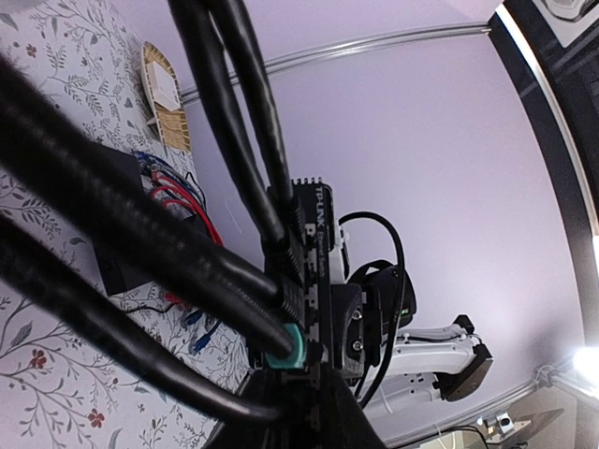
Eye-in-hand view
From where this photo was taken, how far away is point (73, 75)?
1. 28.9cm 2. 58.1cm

1

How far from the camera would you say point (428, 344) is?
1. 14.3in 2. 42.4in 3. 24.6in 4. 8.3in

1

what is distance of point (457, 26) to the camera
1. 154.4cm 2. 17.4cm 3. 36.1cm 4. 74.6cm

4

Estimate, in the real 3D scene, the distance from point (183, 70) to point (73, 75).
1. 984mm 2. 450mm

2

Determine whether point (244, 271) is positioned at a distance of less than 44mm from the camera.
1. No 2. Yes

1

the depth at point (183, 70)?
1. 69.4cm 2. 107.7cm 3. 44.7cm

1

